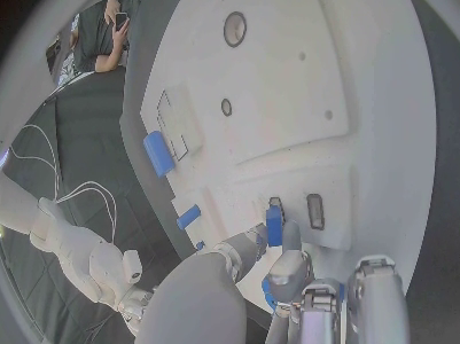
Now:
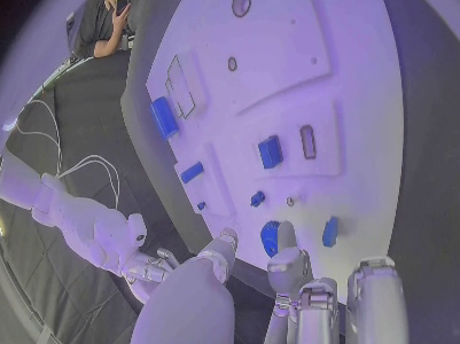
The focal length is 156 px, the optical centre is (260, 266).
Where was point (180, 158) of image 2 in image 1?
[177, 195]
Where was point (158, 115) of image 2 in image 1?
[152, 151]
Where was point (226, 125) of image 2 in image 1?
[223, 174]
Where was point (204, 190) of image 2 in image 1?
[203, 233]
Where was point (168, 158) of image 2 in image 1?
[165, 191]
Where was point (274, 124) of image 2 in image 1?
[277, 185]
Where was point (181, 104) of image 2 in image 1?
[174, 145]
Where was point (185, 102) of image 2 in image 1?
[177, 144]
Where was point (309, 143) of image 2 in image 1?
[316, 213]
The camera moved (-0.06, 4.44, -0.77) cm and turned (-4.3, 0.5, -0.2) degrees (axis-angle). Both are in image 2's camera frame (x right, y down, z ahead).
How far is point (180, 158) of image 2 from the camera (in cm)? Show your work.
In image 1: (177, 195)
Lens distortion: too large to triangulate
Depth by eye ≈ 27.5 cm
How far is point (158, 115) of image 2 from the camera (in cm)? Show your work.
In image 1: (152, 151)
Lens distortion: too large to triangulate
Depth by eye ≈ 18.4 cm
